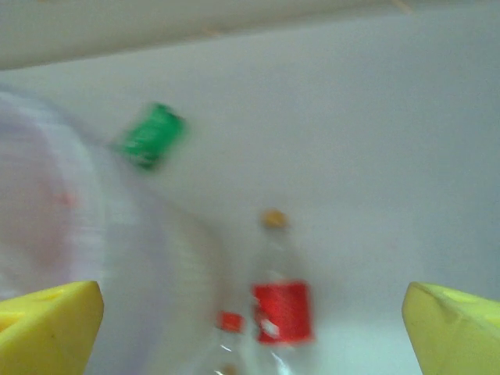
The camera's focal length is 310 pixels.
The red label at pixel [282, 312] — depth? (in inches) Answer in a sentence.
The estimated depth of the red label at pixel [282, 312] from the camera is 13.3 inches.
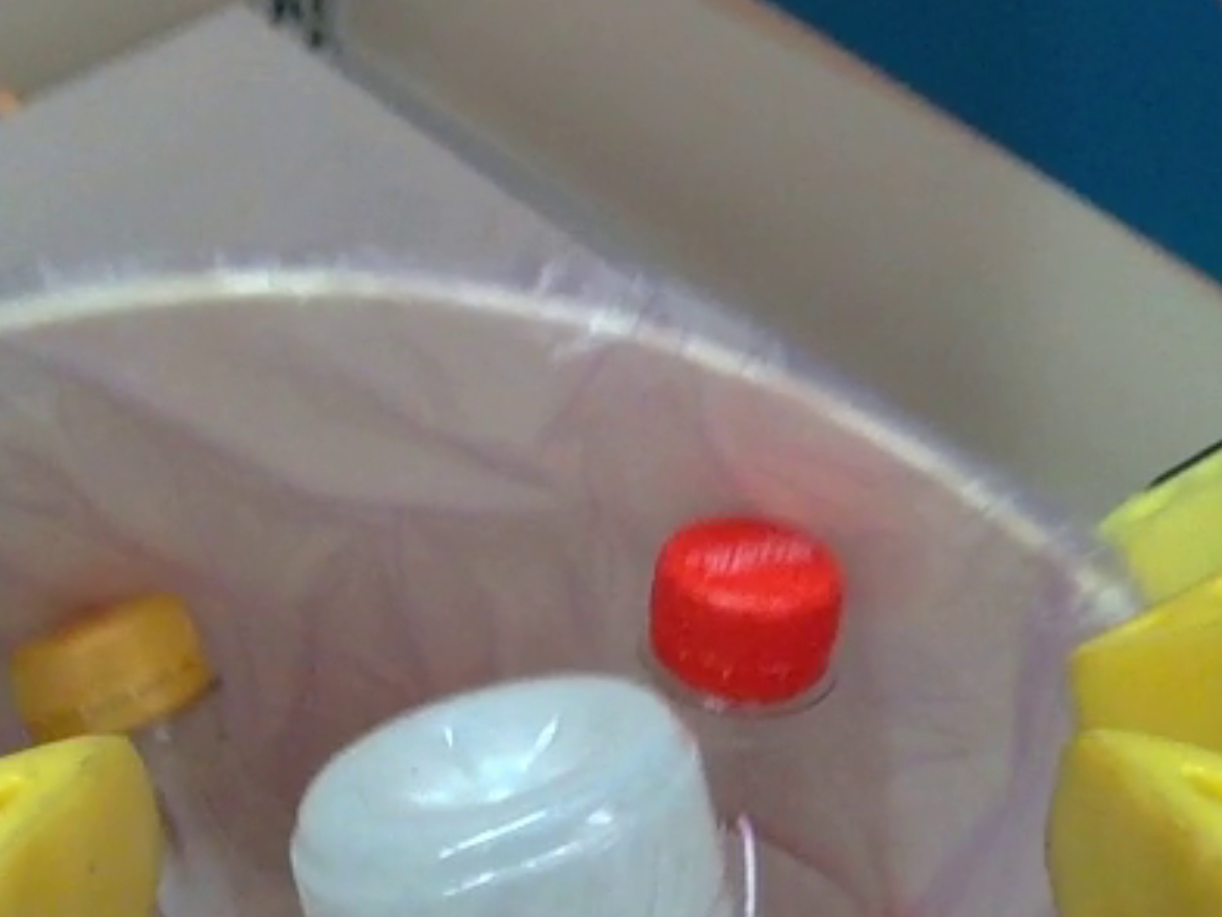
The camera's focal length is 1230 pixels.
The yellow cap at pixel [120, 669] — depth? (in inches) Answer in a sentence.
The estimated depth of the yellow cap at pixel [120, 669] from the camera is 7.8 inches.
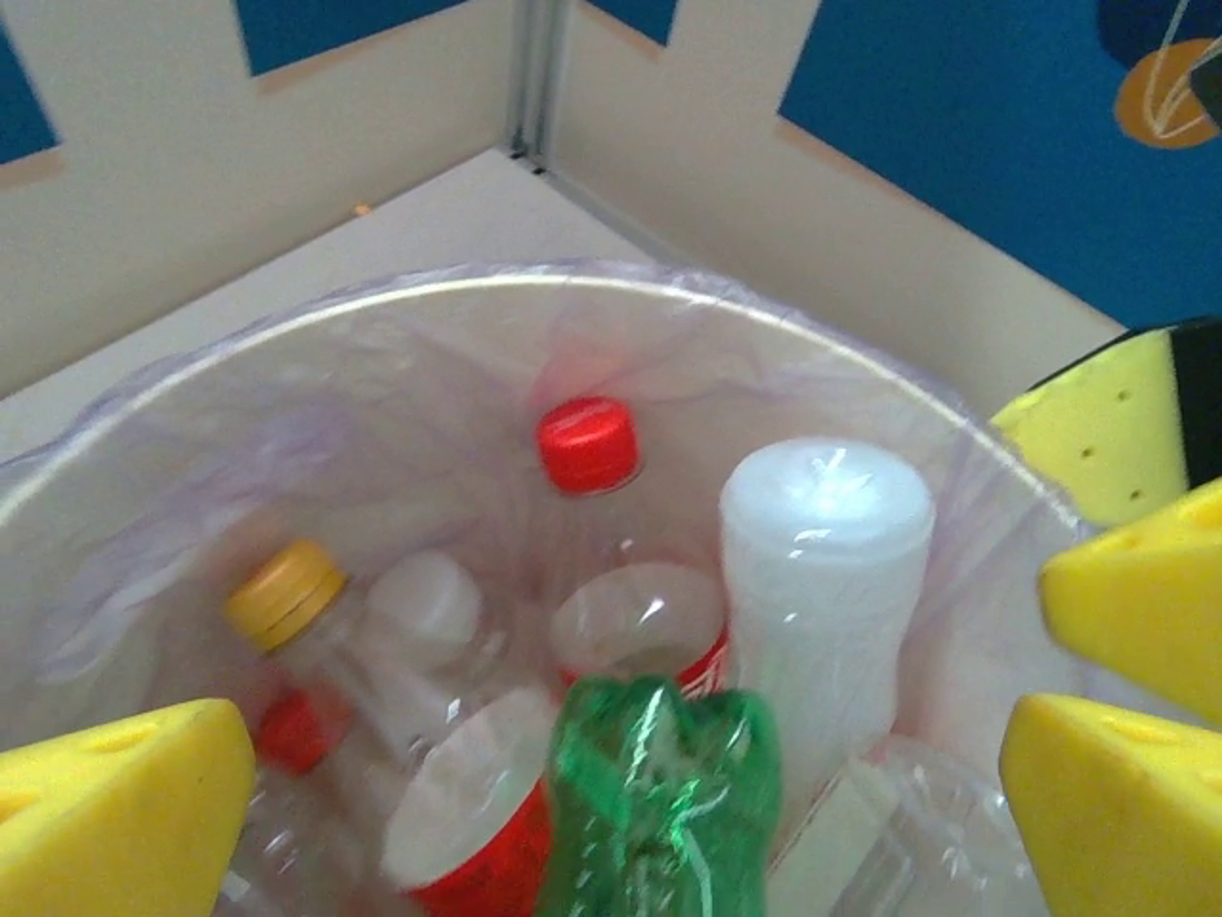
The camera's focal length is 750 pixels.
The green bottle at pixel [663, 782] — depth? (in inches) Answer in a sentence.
The estimated depth of the green bottle at pixel [663, 782] from the camera is 7.0 inches.
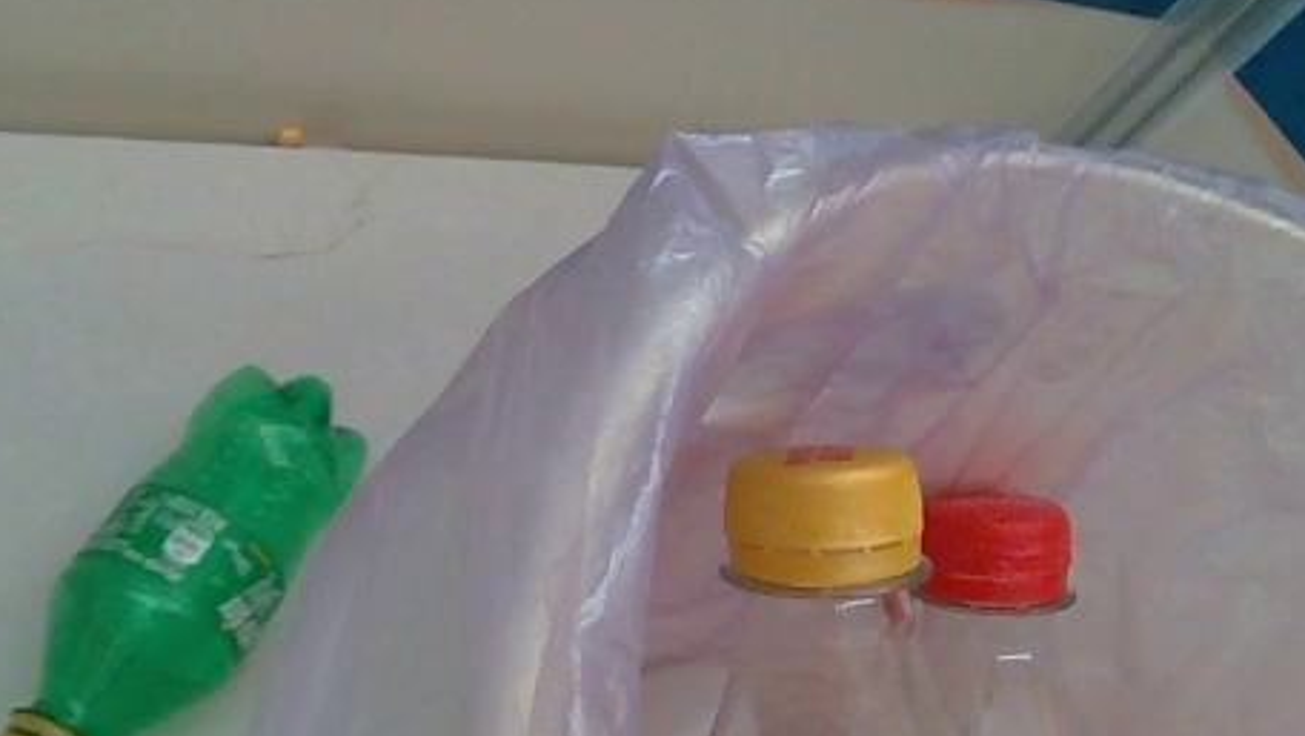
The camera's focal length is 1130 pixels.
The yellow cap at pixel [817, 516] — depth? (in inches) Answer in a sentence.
The estimated depth of the yellow cap at pixel [817, 516] from the camera is 6.9 inches.
